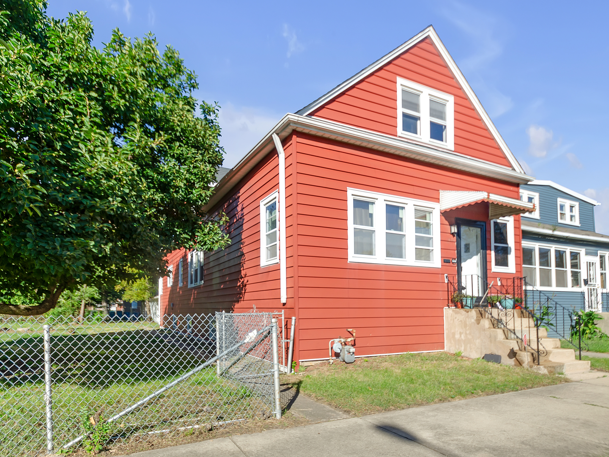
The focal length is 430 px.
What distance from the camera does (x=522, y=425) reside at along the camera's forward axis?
16.8 feet

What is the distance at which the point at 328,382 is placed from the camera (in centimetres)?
716

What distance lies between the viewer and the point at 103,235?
810 centimetres

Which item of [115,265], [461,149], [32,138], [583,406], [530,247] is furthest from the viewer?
[530,247]

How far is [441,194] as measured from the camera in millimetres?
10817

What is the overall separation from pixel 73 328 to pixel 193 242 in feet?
22.3

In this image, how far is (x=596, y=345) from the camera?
41.0 feet

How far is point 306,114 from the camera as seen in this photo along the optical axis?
9180mm

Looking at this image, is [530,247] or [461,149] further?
[530,247]

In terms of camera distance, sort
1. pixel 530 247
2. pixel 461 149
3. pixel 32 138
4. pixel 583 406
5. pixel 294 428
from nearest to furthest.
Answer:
pixel 294 428, pixel 583 406, pixel 32 138, pixel 461 149, pixel 530 247

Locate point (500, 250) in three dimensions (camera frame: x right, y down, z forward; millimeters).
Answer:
(5387, 598, 11898)

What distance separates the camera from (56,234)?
687 cm

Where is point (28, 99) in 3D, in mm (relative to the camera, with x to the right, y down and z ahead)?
(-4108, -1921, 6447)

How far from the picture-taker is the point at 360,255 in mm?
9392

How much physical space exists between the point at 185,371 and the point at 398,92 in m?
8.15

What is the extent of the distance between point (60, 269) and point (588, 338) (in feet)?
50.7

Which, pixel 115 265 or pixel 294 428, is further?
pixel 115 265

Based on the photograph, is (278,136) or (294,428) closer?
(294,428)

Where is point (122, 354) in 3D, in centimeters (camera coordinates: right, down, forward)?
(-442, 307, 1051)

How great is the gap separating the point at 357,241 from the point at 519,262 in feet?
18.4

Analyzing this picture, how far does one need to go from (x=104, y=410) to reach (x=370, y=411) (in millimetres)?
3402

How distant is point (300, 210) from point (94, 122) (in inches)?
188

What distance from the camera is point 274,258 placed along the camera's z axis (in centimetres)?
976
